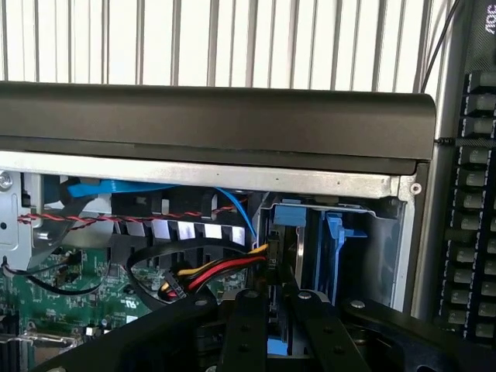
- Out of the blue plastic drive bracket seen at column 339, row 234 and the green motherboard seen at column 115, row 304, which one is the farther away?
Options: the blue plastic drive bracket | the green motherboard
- the green motherboard
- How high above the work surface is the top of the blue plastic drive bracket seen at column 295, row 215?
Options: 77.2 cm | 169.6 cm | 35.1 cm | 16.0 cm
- 16.0 cm
